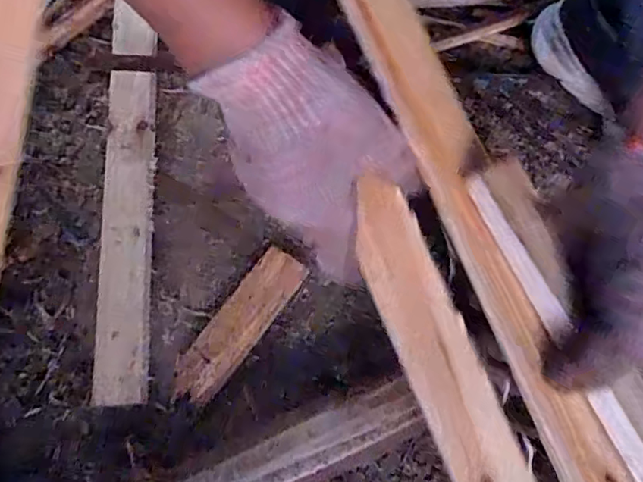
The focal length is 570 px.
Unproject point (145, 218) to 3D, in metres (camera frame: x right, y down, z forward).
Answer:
(-0.161, -0.020, 0.525)

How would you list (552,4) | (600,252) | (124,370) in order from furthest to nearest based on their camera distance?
(552,4) > (124,370) > (600,252)

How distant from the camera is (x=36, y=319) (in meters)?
0.523

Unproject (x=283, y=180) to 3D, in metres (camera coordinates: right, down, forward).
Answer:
(-0.021, -0.033, 0.313)

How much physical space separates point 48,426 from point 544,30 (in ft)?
1.880

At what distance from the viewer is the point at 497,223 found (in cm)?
30.9

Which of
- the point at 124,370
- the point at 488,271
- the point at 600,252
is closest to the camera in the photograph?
the point at 600,252

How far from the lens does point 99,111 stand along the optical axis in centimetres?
60.5

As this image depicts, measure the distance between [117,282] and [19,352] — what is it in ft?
0.363

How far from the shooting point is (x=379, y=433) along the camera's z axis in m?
0.418

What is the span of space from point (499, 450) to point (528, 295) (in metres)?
0.089

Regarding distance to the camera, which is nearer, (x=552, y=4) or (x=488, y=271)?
(x=488, y=271)

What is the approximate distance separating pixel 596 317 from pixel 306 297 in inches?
10.96

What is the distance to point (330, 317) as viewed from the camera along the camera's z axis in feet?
1.646

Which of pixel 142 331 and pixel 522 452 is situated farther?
pixel 142 331

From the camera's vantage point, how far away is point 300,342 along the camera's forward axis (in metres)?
0.496

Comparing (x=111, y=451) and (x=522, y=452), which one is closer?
(x=522, y=452)

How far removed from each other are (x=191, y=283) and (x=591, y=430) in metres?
0.352

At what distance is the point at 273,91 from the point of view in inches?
11.72

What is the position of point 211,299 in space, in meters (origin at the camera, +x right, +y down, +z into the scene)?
(-0.099, 0.053, 0.516)

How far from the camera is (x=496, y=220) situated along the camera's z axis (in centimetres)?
30.8

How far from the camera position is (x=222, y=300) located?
1.672 feet

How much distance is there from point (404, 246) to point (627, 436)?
15.8 cm
